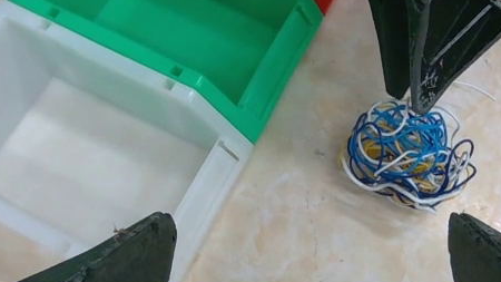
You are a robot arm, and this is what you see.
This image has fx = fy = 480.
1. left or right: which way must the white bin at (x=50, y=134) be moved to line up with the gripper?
right
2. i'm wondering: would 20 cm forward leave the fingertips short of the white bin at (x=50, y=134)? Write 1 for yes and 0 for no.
0
